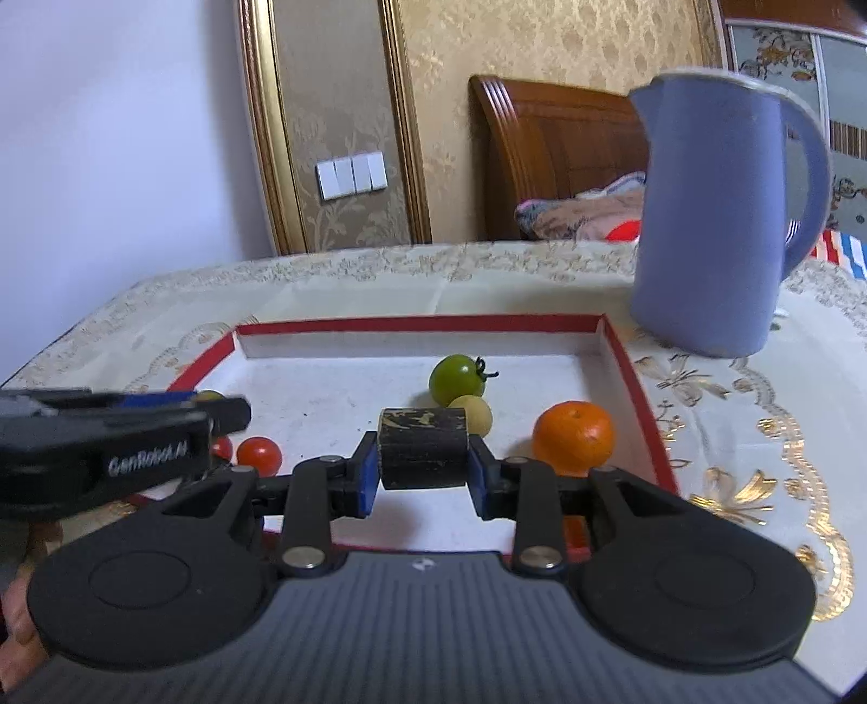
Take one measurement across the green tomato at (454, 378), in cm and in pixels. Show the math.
True size: about 3.8 cm
Endpoints: (428, 387), (484, 369)
Apparent size = sqrt((484 - 428)^2 + (387 - 369)^2) = 59 px
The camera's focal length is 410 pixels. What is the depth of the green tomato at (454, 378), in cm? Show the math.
Distance from the camera = focal length * true size / apparent size = 410 * 3.8 / 59 = 26.4 cm
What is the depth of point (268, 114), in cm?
76.4
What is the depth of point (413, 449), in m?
0.133
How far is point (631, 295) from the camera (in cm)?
36.1
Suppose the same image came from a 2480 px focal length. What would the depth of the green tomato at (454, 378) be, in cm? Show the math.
Distance from the camera = focal length * true size / apparent size = 2480 * 3.8 / 59 = 159.7 cm
